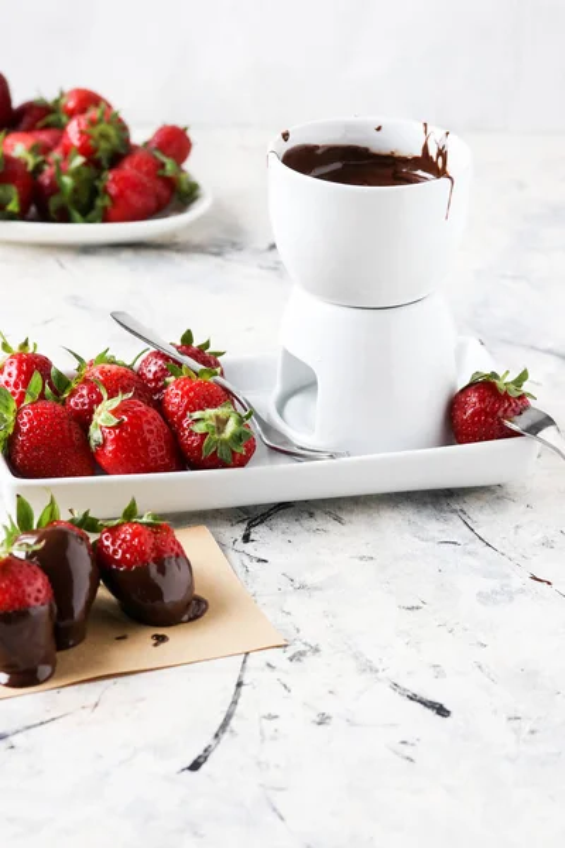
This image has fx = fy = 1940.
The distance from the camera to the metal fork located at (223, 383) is 83.5 centimetres.
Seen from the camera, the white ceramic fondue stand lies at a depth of 82.3 centimetres.
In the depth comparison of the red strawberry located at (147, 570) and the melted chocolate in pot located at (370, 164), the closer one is the red strawberry.
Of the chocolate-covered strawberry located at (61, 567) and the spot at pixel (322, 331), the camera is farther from the spot at pixel (322, 331).
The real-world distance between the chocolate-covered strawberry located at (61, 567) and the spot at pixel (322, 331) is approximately 19.3 centimetres.
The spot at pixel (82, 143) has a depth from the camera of 112.0 centimetres.
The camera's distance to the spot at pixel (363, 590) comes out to 76.0 centimetres.
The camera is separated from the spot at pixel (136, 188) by 110.7 centimetres.
